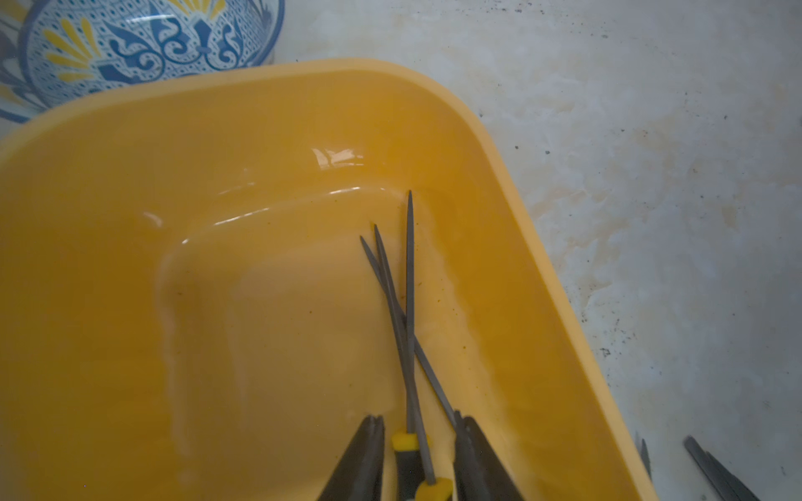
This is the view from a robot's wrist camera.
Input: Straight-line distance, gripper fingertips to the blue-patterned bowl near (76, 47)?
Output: 217 millimetres.
